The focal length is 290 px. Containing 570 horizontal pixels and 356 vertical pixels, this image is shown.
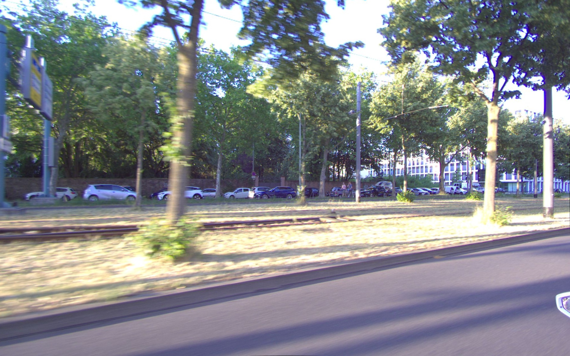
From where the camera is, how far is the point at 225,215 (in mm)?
11233

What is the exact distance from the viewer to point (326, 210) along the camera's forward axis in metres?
13.4

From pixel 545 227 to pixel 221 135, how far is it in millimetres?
26446

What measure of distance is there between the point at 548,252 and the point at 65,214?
50.2 feet

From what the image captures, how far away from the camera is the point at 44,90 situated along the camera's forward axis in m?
16.7

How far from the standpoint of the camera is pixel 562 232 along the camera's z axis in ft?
29.3

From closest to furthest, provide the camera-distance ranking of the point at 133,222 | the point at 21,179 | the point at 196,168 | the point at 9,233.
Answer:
the point at 9,233 → the point at 133,222 → the point at 21,179 → the point at 196,168

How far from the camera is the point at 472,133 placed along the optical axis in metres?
28.6

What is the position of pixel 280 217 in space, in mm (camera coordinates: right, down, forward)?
(-246, 1370, 11129)

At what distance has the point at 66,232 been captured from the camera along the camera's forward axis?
7.35m

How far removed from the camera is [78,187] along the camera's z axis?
111ft

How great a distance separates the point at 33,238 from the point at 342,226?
802 centimetres

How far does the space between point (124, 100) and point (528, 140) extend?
40144mm

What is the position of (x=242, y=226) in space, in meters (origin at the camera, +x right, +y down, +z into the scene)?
(-1.32, 1.33, 8.67)

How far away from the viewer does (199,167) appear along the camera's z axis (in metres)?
41.9

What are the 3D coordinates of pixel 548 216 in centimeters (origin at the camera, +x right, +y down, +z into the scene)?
(1035, 138, 1156)

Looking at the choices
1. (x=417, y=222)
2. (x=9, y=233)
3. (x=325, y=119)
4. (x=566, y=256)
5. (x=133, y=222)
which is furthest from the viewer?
(x=325, y=119)

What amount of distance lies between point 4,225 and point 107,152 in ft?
139

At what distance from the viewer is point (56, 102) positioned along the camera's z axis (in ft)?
73.4

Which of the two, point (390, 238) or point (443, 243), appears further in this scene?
point (390, 238)

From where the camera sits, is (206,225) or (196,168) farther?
(196,168)

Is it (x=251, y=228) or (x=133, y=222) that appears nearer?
(x=251, y=228)

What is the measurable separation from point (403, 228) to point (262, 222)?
15.3 feet
